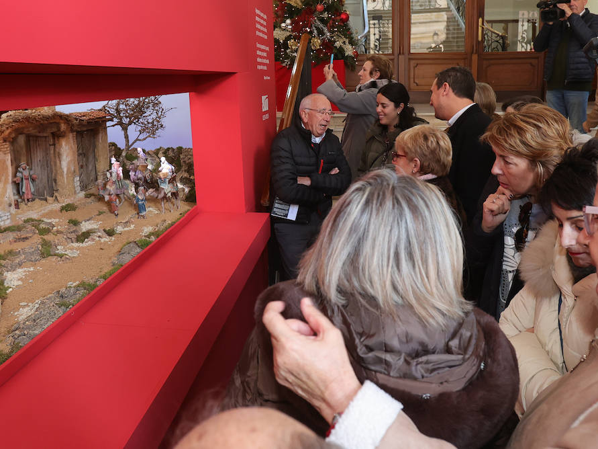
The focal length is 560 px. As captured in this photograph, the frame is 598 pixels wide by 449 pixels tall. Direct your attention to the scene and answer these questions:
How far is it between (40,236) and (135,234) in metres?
0.97

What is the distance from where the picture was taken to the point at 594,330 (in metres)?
1.64

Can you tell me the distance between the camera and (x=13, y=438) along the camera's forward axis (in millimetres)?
1622

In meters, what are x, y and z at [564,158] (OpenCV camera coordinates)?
(0.88, -0.22, 1.90)

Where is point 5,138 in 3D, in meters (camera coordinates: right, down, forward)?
(-1.08, -0.31, 1.98)

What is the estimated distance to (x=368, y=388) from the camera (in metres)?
1.05

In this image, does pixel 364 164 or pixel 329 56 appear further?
pixel 329 56

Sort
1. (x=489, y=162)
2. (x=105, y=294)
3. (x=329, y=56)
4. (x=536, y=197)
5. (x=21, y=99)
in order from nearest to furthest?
(x=21, y=99)
(x=536, y=197)
(x=105, y=294)
(x=489, y=162)
(x=329, y=56)

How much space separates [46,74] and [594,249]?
6.27 ft

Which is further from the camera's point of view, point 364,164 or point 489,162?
point 364,164

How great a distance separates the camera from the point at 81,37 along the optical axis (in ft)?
5.69

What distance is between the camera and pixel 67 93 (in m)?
2.22

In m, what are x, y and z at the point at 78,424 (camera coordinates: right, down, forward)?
(-0.70, 0.63, 1.72)

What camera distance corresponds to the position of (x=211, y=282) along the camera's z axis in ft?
9.62

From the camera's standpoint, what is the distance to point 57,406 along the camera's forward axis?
5.93ft

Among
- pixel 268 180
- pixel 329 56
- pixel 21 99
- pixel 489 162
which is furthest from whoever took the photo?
pixel 329 56

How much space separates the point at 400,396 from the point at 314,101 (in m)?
3.29

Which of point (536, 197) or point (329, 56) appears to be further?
point (329, 56)

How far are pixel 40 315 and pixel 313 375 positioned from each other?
1.52 meters

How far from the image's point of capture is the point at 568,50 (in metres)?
6.20

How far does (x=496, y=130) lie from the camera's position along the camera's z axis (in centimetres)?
245

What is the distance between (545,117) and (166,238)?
2371mm

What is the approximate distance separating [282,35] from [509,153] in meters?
6.43
